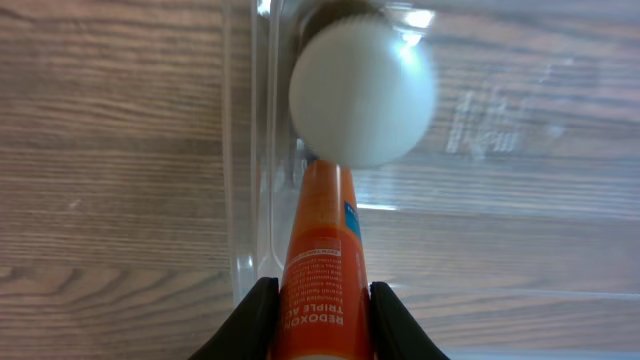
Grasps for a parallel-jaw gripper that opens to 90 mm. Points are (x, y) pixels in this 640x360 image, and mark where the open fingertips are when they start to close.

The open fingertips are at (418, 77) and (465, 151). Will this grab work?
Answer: No

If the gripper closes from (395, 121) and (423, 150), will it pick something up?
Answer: Yes

